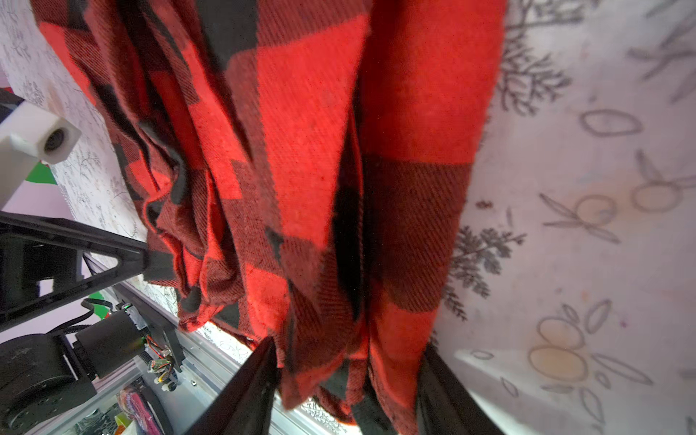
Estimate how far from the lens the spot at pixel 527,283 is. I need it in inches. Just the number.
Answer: 2.7
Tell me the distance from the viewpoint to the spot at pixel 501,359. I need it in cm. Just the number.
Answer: 7.9
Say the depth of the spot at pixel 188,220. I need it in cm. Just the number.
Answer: 11.6
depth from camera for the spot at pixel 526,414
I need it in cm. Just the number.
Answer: 8.0
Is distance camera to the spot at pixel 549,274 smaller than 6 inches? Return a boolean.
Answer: true
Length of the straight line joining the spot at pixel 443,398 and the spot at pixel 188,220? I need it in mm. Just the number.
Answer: 120
